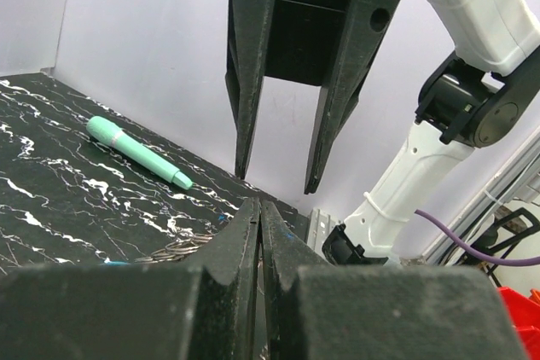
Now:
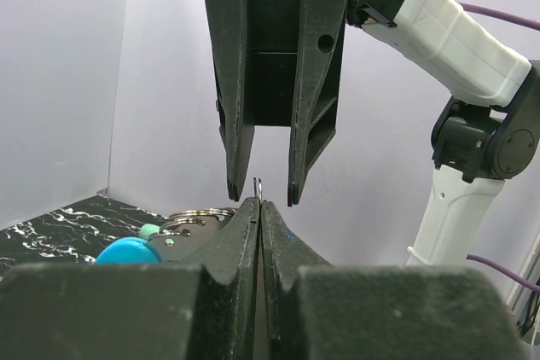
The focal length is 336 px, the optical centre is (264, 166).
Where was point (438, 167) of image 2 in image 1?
[418, 122]
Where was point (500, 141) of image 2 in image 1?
[489, 111]
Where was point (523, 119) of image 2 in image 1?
[516, 92]
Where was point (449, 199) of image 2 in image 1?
[420, 155]
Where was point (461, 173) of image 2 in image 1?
[440, 133]
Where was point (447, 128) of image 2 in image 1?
[439, 85]
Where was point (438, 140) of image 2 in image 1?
[426, 95]
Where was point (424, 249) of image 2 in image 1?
[381, 197]
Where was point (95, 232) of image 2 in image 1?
[36, 113]
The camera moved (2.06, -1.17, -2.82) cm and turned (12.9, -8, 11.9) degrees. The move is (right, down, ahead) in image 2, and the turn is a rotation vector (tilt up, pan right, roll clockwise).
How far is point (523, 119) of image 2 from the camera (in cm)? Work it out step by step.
In image 1: (516, 92)
Lens distortion: small
Corrected for the turn = (516, 92) rotated by (-12.9, 8, -11.9) degrees = (569, 105)
Disparity in x = 569 − 523 = 46 px
Pixels from centre = 569 − 264 = 305 px
Depth = (focal length × move right − pixels from centre × move ahead) ÷ disparity = (336 × 2.06 − 305 × (-2.82)) ÷ 46 = (692.16 − (-860.1)) ÷ 46 = 1552.26 ÷ 46 = 33.7 cm
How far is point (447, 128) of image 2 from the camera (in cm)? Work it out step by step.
In image 1: (439, 85)
Lens distortion: small
Corrected for the turn = (439, 85) rotated by (-12.9, 8, -11.9) degrees = (480, 118)
Disparity in x = 480 − 447 = 33 px
Pixels from centre = 480 − 264 = 216 px
Depth = (focal length × move right − pixels from centre × move ahead) ÷ disparity = (336 × 2.06 − 216 × (-2.82)) ÷ 33 = (692.16 − (-609.12)) ÷ 33 = 1301.28 ÷ 33 = 39.4 cm
